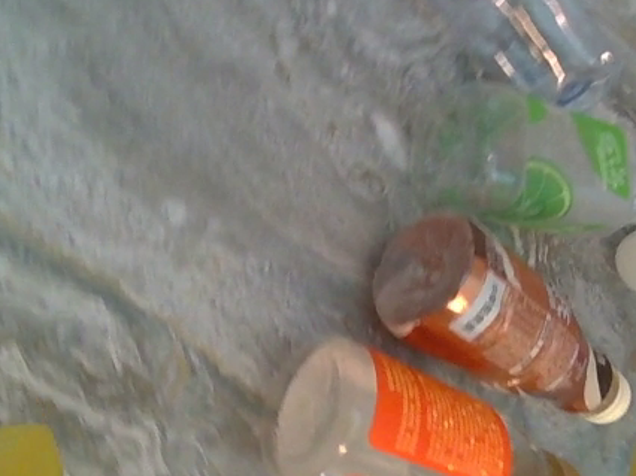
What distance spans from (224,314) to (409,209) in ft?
0.35

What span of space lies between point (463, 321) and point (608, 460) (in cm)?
19.3

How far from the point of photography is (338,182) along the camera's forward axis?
27.3 centimetres

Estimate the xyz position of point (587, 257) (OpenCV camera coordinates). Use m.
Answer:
(0.164, 0.012, 0.351)

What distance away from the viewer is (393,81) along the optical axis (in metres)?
0.29

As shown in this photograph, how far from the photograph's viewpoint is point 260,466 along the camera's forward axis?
0.792ft

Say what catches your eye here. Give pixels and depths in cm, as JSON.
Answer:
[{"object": "brown bottle", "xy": [493, 318], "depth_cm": 22.8}, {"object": "orange-label bottle", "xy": [411, 439], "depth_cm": 20.2}, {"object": "green-label bottle", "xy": [530, 164], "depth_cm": 25.2}]

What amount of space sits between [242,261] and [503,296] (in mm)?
107

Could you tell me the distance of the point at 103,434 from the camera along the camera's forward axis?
21.5 cm

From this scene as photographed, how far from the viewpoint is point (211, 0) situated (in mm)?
253

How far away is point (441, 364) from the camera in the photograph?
0.952 ft

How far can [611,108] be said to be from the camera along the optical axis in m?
0.38

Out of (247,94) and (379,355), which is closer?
(379,355)

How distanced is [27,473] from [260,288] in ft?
0.54

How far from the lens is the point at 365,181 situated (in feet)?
0.92

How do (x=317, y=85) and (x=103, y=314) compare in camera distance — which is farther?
(x=317, y=85)

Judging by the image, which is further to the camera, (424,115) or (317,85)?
(424,115)

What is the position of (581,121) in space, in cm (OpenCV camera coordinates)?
(12.5, -5.5, 27.3)
